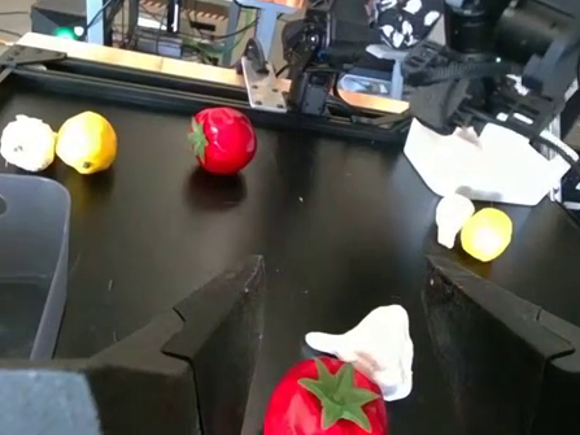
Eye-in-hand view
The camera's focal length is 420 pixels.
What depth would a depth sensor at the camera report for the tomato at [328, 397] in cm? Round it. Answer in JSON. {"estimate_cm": 20}
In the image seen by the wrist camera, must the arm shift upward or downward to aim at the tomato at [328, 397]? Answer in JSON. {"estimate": "down"}
